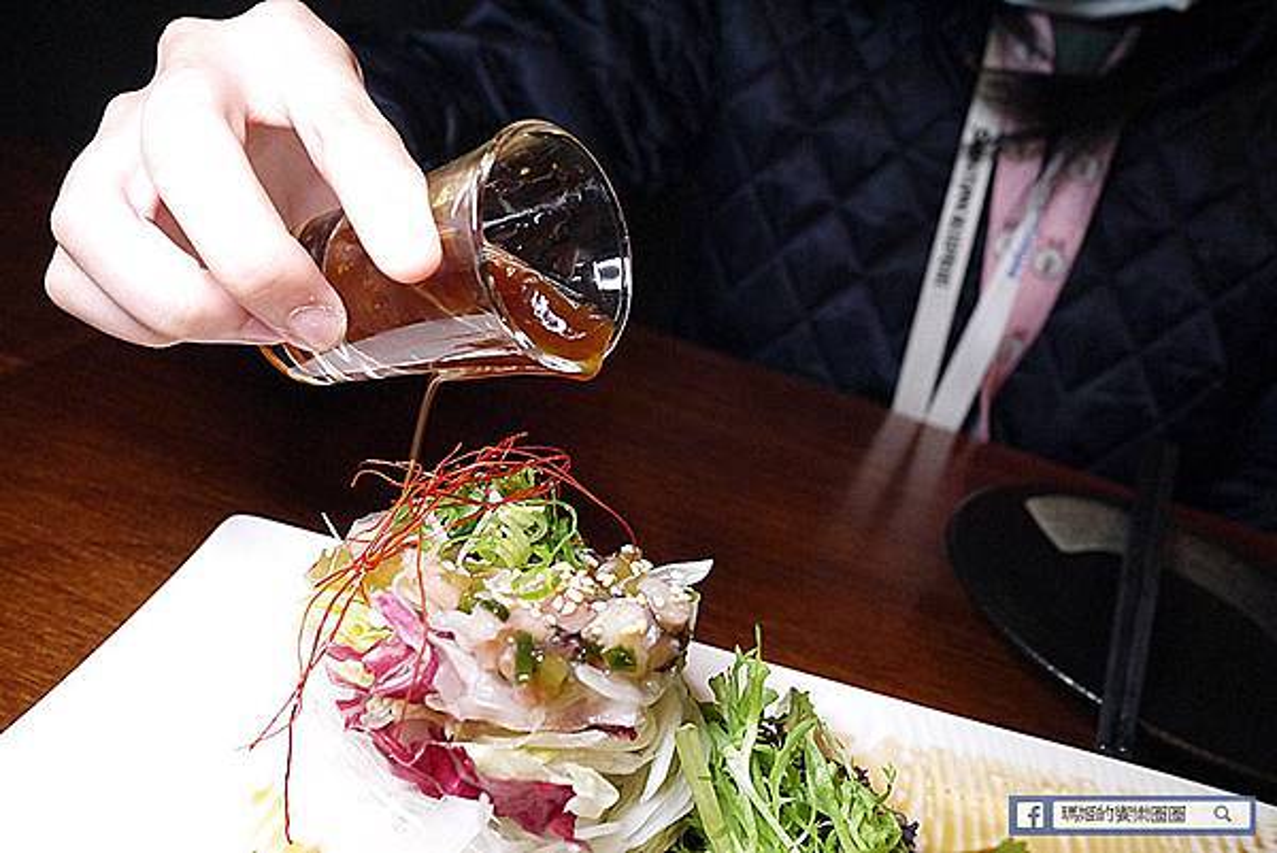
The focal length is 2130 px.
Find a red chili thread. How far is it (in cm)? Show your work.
Pixel: (403, 532)
Opposite edges: (250, 745), (522, 435)
Span in the image = sqrt((522 - 250)**2 + (745 - 435)**2) = 412 px
Physical span ~ 9.0 cm
Distance = focal length * physical span / span in the image = 2130 * 9.0 / 412 = 46.5 cm
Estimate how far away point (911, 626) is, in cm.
54.6
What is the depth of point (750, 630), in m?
0.518
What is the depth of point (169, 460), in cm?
52.0
